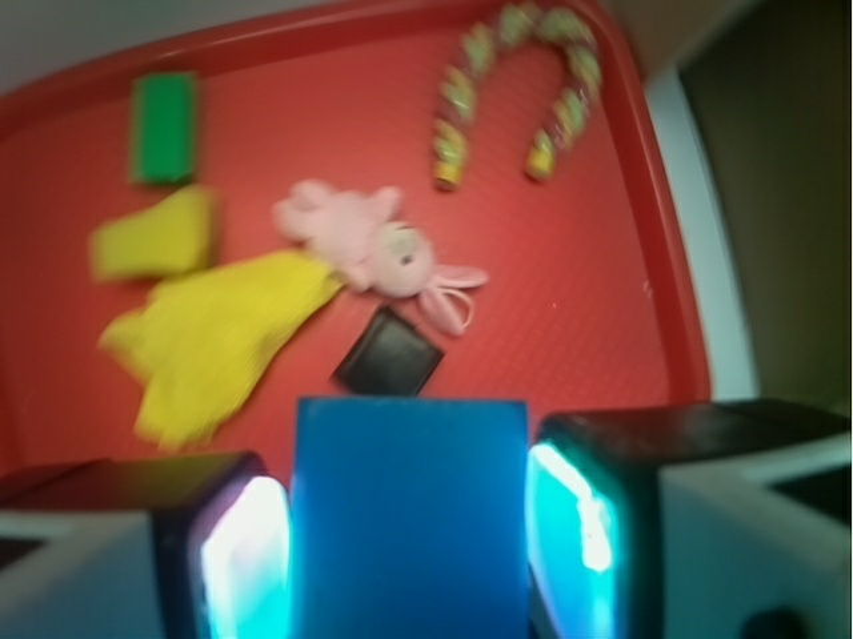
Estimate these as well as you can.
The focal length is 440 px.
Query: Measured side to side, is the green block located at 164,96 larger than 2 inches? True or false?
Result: False
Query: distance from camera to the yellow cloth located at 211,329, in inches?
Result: About 8.1 inches
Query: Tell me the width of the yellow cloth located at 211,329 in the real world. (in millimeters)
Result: About 64 millimeters
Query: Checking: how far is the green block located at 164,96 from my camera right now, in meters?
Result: About 0.219 meters
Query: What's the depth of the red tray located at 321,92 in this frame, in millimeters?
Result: About 237 millimeters
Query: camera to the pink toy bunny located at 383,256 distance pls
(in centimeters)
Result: About 20.5 centimeters
